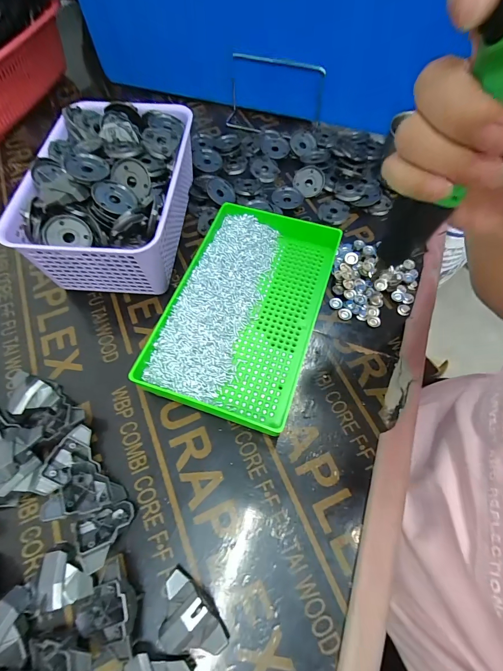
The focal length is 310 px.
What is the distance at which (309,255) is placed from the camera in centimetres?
37.8

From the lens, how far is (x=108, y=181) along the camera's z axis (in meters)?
0.323

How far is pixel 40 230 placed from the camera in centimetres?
31.0

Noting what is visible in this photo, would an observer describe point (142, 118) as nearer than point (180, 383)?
No

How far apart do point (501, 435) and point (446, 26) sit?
2.207 ft

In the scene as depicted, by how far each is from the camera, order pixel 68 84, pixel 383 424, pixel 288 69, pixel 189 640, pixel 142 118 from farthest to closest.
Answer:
pixel 68 84 → pixel 288 69 → pixel 142 118 → pixel 383 424 → pixel 189 640

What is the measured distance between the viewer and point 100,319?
0.352 metres

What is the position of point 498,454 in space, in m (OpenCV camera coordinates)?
(0.185, 0.089, 0.230)

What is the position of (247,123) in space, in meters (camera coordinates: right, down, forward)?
(-0.007, -0.348, 0.518)

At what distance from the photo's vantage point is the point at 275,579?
0.242m

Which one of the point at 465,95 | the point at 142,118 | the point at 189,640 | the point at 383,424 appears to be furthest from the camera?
the point at 142,118

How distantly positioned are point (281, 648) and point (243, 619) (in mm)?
33

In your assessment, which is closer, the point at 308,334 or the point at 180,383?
the point at 180,383

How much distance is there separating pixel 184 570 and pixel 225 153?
50.9cm

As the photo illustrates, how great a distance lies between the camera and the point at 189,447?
11.32 inches

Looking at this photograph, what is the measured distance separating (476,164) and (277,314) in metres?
0.214

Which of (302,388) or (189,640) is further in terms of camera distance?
(302,388)

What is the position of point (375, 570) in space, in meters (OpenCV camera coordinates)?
(0.098, 0.186, 0.239)

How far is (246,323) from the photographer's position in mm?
331

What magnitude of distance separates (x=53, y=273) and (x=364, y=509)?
385 mm

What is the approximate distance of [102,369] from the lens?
1.084ft

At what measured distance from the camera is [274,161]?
0.461 m

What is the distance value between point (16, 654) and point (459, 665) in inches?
13.64
